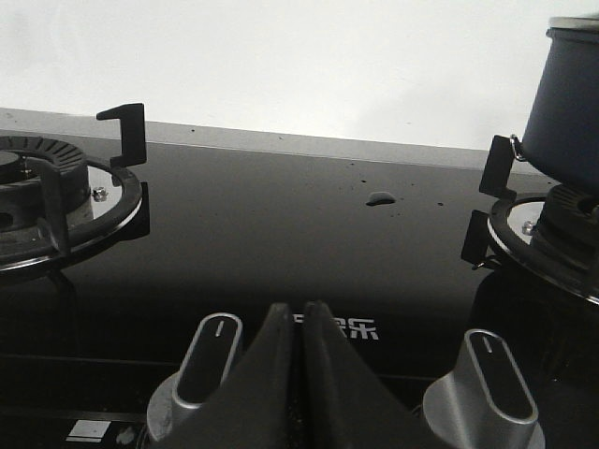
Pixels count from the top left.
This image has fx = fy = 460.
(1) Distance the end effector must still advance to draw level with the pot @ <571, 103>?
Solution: ~17.6 cm.
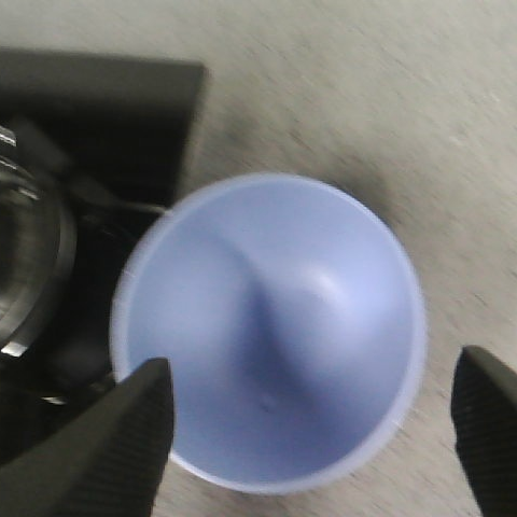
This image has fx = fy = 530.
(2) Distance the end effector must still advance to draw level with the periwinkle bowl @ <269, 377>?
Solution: ~15.8 cm.
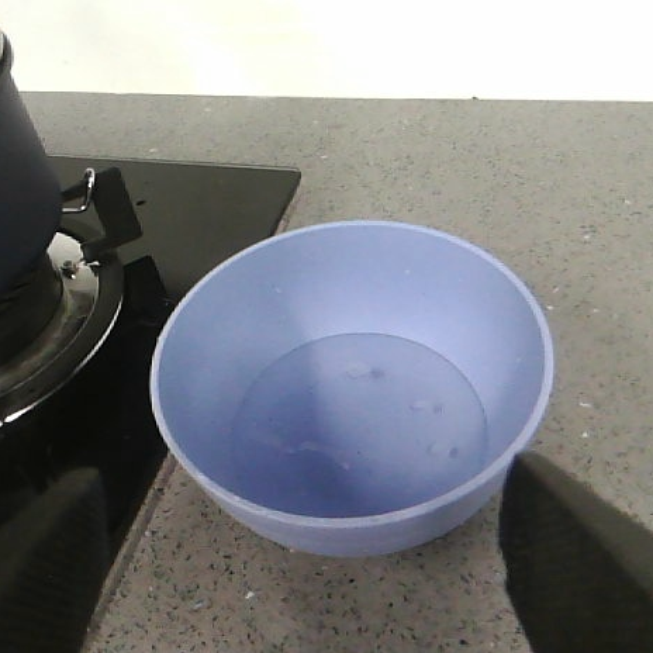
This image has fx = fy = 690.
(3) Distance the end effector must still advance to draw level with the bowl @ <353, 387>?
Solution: ~18.8 cm.
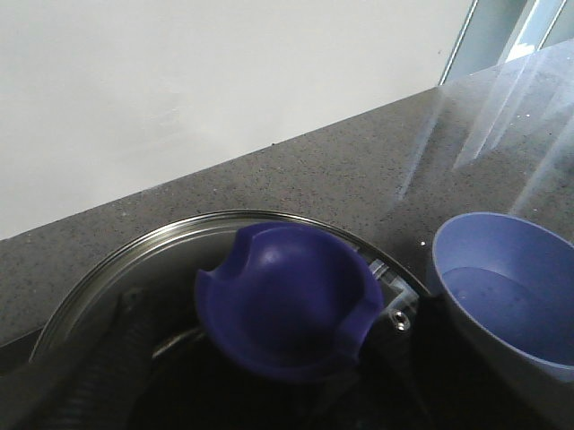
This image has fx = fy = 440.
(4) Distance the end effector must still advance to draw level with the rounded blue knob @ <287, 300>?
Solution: ~2.7 cm.
